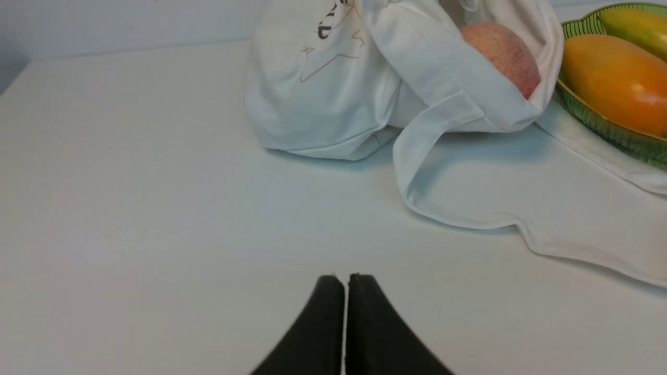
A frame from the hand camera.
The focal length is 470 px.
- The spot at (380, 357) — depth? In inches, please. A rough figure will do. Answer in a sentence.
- The spot at (380, 357) lies at roughly 3 in from the camera.
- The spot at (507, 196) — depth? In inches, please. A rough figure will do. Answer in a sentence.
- The spot at (507, 196) lies at roughly 14 in from the camera.
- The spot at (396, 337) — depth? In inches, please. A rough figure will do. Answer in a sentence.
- The spot at (396, 337) lies at roughly 3 in from the camera.
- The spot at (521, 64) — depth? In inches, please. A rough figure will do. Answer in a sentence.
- The spot at (521, 64) lies at roughly 13 in from the camera.
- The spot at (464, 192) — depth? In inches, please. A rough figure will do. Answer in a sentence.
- The spot at (464, 192) lies at roughly 14 in from the camera.
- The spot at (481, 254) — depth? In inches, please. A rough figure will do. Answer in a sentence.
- The spot at (481, 254) lies at roughly 12 in from the camera.
